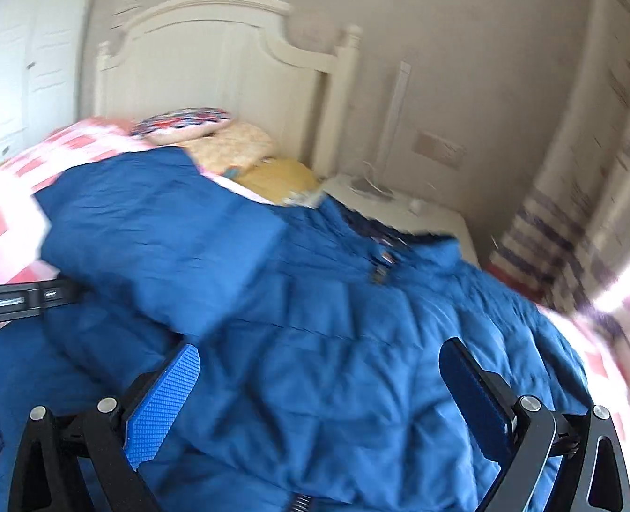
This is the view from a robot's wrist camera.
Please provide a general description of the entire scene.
The photo shows a bedroom in which a blue padded jacket is spread out in front of the camera, with the fingers of a gripper at the lower edge. Behind it are a bed with pink and white checked bedding, several pillows and a cream headboard. A pale bedside table stands beside the bed, and a patterned curtain hangs at the right.
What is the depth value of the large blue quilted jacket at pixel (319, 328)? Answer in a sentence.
The large blue quilted jacket at pixel (319, 328) lies at roughly 7.7in from the camera.
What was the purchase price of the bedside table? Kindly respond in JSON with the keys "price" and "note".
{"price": null, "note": "The purchase price cannot be determined from the photo."}
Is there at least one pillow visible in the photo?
Yes, there are pillows visible in the photo.
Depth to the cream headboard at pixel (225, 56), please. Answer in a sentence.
As far as I can tell, the cream headboard at pixel (225, 56) is 36.3in from the camera.
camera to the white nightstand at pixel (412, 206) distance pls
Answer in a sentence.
The camera is separated from the white nightstand at pixel (412, 206) by 33.9in.
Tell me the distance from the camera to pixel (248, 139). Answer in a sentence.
The distance between the lens and pixel (248, 139) is 36.6in.
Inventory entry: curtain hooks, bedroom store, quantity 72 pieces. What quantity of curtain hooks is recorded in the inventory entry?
The inventory entry records 72 pieces.
